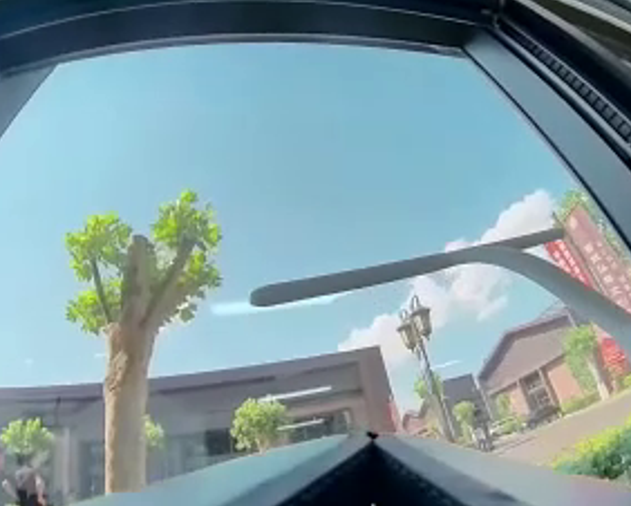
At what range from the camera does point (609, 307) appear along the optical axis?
94 millimetres

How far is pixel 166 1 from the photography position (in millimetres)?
358

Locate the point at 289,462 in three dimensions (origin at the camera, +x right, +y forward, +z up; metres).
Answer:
(-0.008, 0.080, -0.055)

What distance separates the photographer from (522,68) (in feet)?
1.214

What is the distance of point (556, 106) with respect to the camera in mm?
325

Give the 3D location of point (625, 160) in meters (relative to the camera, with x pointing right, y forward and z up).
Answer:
(0.302, 0.246, 0.098)

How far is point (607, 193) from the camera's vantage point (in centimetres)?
26.9

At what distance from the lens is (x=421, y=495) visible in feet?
0.232

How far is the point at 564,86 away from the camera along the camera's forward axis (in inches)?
12.20

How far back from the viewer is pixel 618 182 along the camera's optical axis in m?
0.256

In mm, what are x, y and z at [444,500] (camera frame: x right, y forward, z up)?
(28, 63, -57)

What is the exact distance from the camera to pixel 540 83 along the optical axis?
34.5 cm
